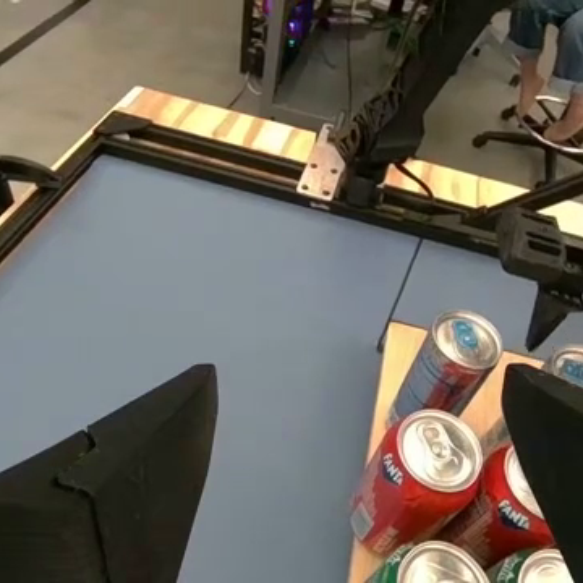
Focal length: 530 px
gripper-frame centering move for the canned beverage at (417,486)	52 mm right, then 160 mm down
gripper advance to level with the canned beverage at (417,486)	161 mm
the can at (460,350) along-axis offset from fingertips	238 mm
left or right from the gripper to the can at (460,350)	right
